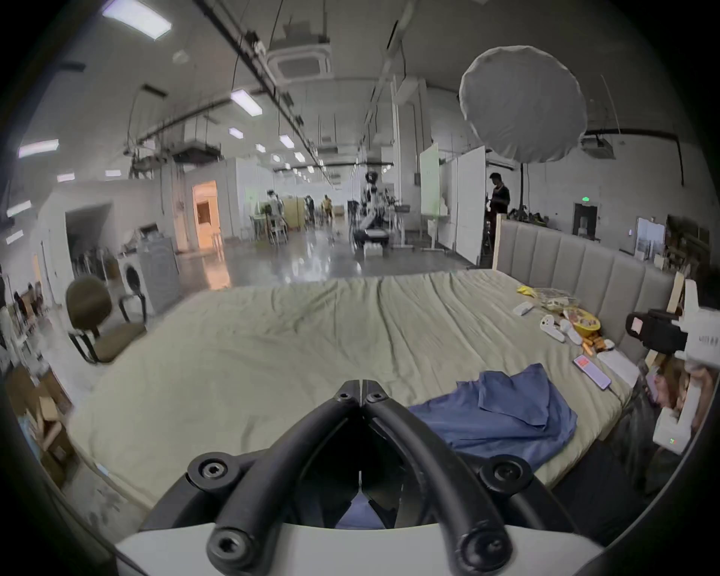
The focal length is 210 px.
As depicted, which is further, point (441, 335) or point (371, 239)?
point (371, 239)

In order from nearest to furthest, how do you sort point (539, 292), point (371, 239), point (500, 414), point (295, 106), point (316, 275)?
point (500, 414)
point (539, 292)
point (316, 275)
point (371, 239)
point (295, 106)

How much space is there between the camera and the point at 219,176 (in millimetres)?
5463

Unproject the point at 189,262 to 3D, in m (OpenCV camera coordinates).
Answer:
(-4.420, -0.692, 4.385)

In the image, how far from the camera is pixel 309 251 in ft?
14.347

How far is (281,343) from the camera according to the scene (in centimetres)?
63.4

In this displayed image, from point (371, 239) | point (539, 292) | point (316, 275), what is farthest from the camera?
point (371, 239)

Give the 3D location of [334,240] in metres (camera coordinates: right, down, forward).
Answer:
(-0.671, -1.258, 5.395)

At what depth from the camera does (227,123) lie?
4.833 m

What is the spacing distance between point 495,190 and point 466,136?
389.5 cm

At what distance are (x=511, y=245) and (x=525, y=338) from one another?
75.4 cm

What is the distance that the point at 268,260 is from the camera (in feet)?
12.992

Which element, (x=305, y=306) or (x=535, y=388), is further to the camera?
(x=305, y=306)

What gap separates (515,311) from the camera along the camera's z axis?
29.79 inches

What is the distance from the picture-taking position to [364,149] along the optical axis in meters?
6.540

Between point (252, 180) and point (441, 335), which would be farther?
point (252, 180)

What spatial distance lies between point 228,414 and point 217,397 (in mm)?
69

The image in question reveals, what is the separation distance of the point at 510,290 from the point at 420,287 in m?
0.505

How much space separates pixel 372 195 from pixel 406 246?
120.6cm

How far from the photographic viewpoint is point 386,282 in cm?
112.6

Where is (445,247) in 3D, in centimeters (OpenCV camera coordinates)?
(177.8, -86.9, 418.4)

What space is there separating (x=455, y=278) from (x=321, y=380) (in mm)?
966

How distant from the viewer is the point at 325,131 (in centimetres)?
638.4
